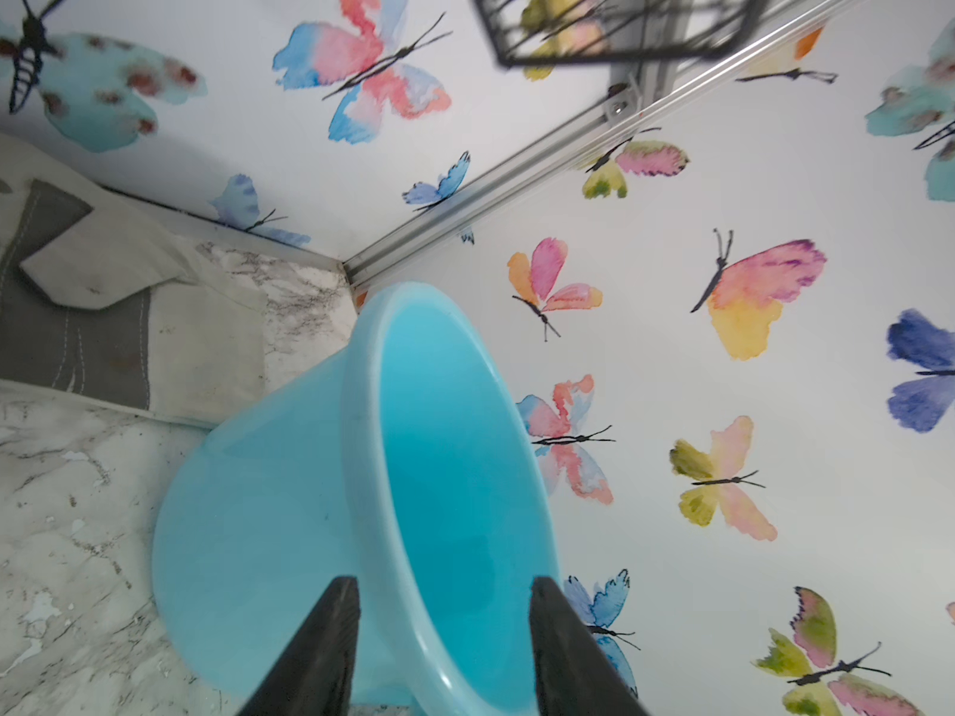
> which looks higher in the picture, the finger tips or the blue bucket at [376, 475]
the blue bucket at [376, 475]
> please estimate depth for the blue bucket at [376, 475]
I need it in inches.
5.2 inches
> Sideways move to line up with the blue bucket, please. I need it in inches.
0.8 inches to the left
